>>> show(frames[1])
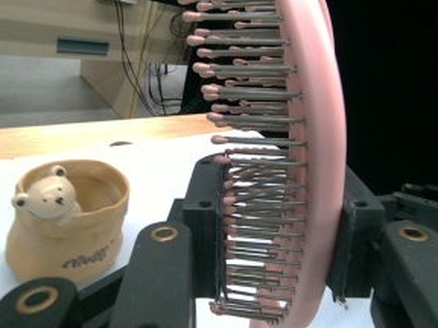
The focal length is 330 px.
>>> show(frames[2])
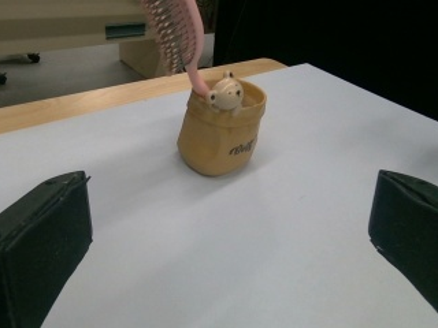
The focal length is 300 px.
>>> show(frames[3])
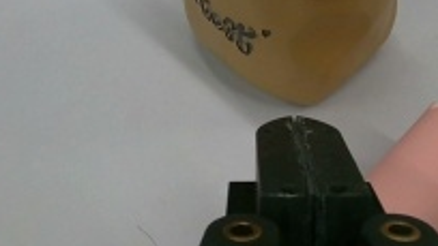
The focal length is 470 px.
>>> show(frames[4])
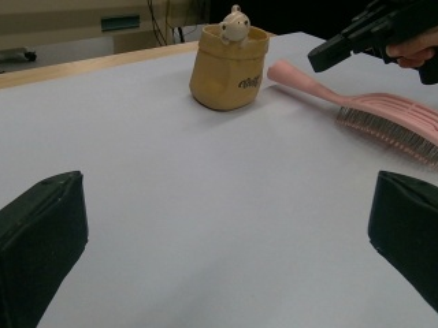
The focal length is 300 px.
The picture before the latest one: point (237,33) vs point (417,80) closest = Point (237,33).
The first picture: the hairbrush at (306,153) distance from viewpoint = 7.8 cm.
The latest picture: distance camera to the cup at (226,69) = 30.9 cm.
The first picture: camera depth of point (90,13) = 134.0 cm.
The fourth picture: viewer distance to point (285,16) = 137.4 cm.
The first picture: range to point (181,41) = 168.4 cm.
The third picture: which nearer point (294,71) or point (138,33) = Point (294,71).
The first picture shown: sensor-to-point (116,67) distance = 172.2 cm.
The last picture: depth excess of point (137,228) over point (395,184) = 11.0 cm.
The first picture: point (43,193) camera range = 20.3 cm.
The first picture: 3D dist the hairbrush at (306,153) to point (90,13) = 149.9 cm.
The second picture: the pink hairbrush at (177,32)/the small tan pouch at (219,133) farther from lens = The small tan pouch.
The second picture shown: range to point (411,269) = 8.0 cm.
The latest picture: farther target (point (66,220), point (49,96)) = Point (49,96).
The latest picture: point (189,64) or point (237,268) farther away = Point (189,64).
